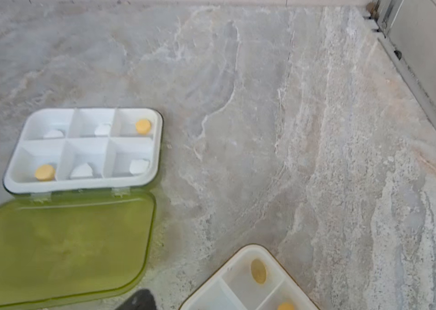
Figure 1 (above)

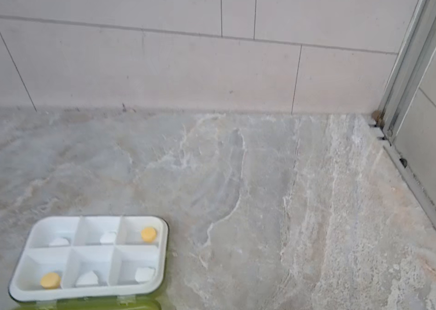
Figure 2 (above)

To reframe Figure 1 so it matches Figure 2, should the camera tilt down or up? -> Up.
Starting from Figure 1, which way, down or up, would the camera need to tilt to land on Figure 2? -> Up.
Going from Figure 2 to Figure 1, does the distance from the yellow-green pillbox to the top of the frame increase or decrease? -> Decrease.
